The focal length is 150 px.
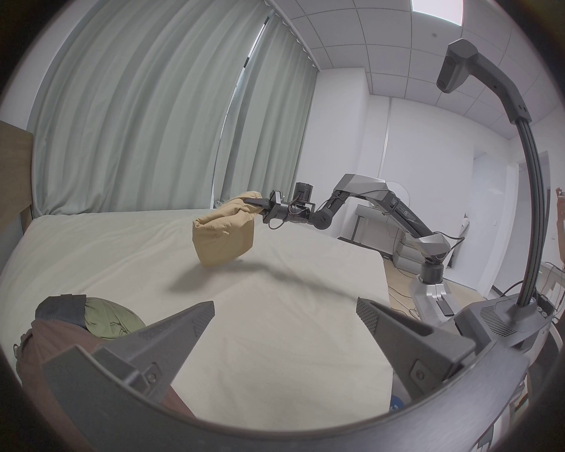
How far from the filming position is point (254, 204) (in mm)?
434

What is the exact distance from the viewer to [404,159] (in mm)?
2071

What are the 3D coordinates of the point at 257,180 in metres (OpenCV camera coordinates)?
(-0.303, -0.546, 1.771)

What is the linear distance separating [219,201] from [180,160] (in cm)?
55.1

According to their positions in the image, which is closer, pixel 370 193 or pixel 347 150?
pixel 370 193

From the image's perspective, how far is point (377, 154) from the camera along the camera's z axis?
7.471 ft

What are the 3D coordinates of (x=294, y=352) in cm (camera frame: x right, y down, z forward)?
(2.5, 26.6, 26.5)

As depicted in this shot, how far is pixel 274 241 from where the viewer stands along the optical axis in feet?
2.907

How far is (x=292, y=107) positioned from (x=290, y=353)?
7.873ft

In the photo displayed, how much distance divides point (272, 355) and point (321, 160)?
7.662 feet

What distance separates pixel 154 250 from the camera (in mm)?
464

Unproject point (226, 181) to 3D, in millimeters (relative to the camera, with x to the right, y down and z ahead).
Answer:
(-563, -446, 1447)

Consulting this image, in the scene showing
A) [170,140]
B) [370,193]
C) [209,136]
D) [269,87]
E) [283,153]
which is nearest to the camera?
[370,193]

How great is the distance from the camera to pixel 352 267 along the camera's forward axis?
741 mm

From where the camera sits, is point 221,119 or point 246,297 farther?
point 221,119

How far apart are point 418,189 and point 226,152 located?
292.9cm

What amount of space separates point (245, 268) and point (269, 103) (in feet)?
5.907

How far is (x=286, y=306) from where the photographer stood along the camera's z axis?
40.2 cm

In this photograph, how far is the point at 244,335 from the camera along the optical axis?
0.924ft

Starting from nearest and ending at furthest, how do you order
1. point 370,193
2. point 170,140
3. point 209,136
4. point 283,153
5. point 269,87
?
point 370,193 < point 170,140 < point 209,136 < point 269,87 < point 283,153

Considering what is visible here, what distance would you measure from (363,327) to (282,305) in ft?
0.800

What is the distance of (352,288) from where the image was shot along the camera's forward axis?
0.549 meters

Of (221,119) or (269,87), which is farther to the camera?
(269,87)
